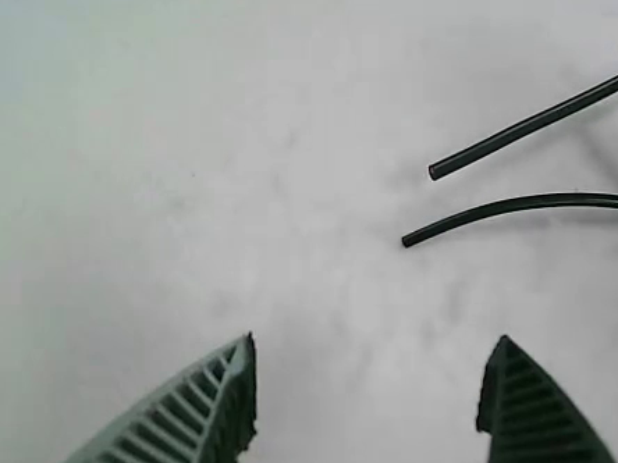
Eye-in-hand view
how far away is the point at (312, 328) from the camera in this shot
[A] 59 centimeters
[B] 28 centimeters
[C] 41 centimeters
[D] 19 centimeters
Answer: D
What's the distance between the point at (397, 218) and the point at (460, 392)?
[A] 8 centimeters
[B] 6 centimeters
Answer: B
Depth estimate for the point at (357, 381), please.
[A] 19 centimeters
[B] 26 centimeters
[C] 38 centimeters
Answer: A
